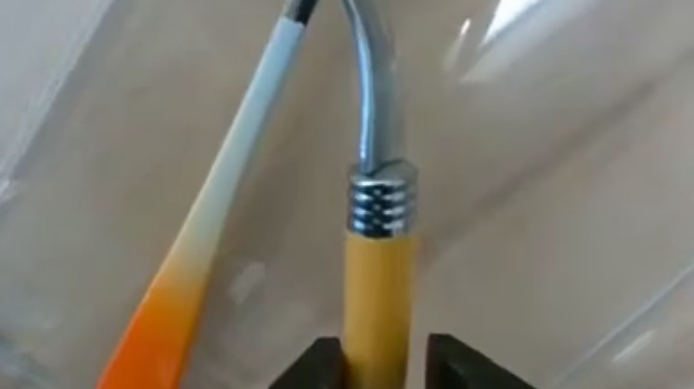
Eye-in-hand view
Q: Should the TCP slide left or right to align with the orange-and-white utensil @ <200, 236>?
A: left
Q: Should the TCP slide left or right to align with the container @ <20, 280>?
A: left
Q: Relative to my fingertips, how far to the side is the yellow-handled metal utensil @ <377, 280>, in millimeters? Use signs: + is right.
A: -3
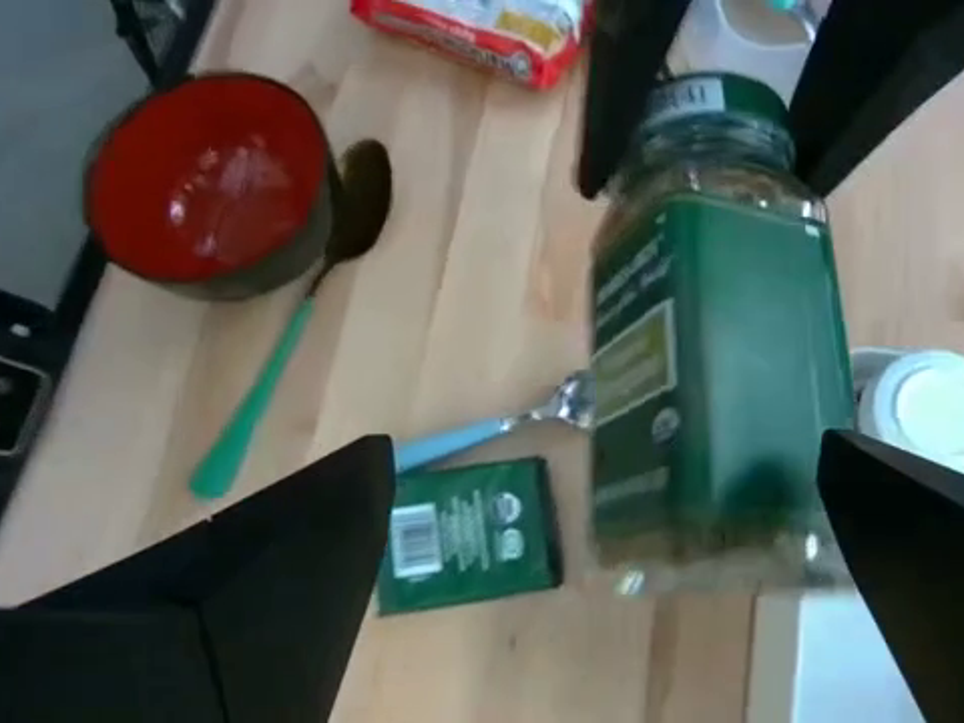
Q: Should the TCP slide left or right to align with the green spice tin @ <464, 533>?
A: left
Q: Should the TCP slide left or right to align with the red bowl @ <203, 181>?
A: left
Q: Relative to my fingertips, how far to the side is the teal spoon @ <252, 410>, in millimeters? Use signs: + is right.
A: -168
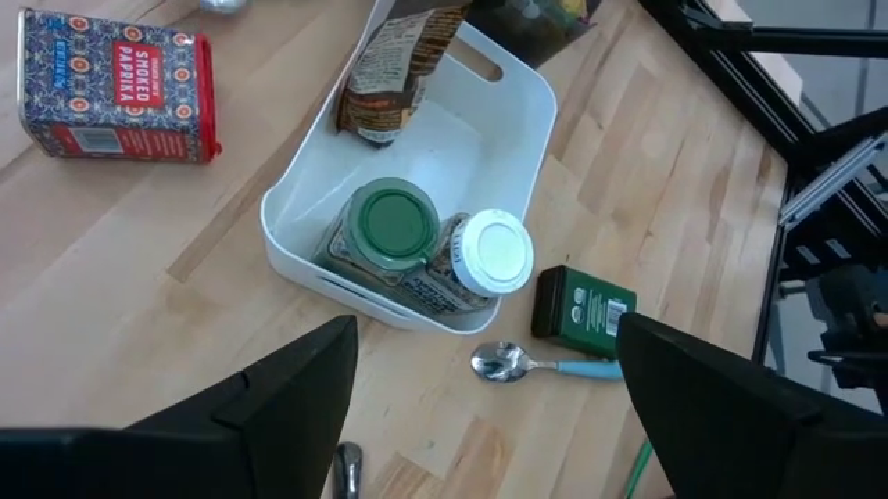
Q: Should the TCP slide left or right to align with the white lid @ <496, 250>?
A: right
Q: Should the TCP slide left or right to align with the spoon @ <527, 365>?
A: right
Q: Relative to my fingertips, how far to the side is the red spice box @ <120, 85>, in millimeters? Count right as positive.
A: -180
